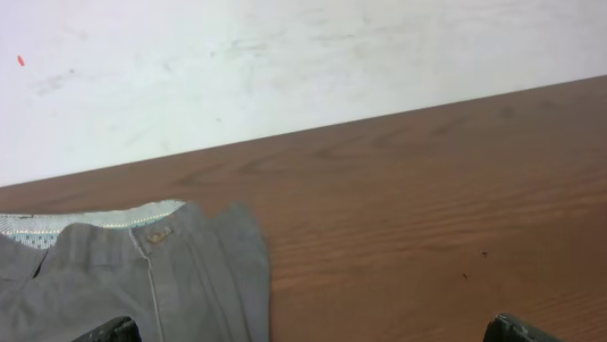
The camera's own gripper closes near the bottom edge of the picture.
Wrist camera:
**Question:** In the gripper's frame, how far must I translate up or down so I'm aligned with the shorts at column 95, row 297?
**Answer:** 11.7 cm down

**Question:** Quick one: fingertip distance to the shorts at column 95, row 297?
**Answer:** ~25.5 cm

